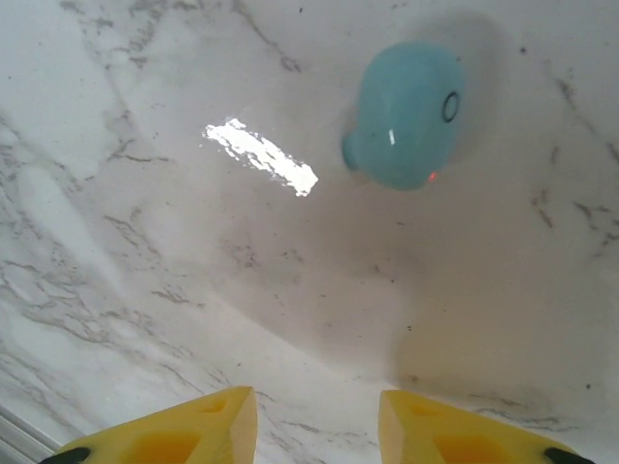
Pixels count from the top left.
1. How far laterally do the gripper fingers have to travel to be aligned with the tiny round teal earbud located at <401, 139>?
right by 11 mm
